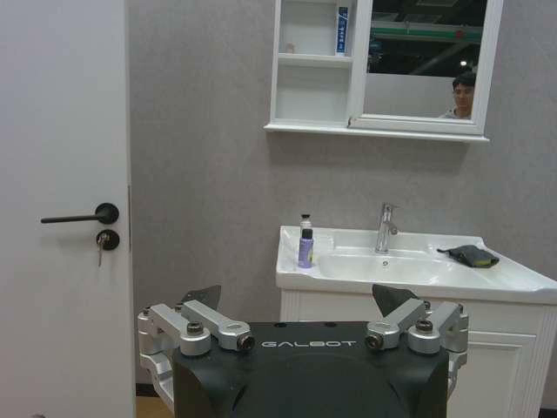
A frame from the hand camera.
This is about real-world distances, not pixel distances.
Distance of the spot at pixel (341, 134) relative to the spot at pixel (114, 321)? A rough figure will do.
0.9 metres
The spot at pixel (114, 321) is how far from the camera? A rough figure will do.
0.9 metres
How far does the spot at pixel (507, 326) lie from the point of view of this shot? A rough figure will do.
0.9 metres
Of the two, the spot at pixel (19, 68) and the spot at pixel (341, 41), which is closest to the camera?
the spot at pixel (19, 68)
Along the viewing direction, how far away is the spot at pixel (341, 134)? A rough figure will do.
1.2 metres
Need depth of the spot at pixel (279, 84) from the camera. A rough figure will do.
1.3 metres
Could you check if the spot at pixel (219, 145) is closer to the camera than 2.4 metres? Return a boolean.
true
